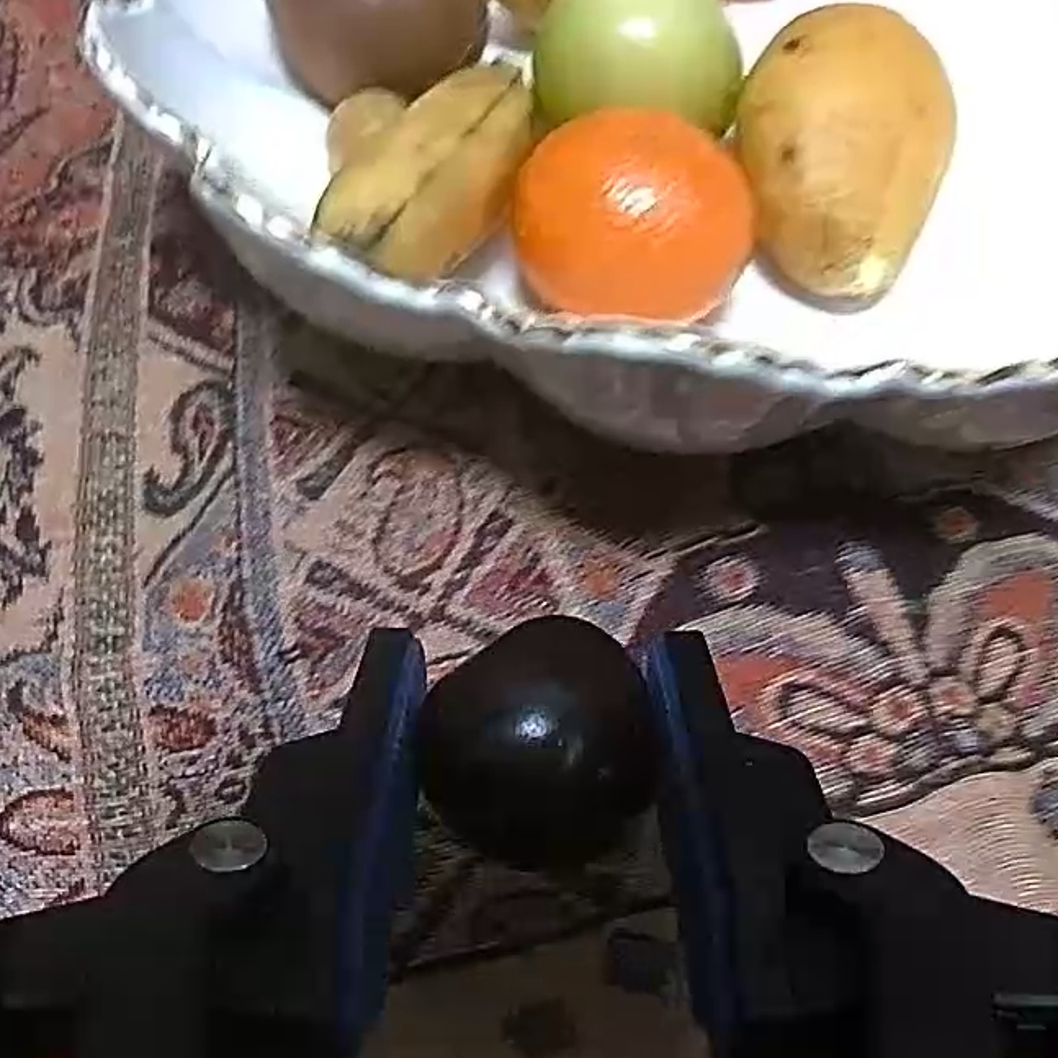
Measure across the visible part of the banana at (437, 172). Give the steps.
Real size ≈ 2.7 cm
Edges: (388, 123), (493, 228)
Apparent size = √((493 - 388)² + (228 - 123)²) = 148 px
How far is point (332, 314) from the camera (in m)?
0.154
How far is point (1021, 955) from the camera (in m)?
0.066
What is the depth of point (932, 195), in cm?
20.3
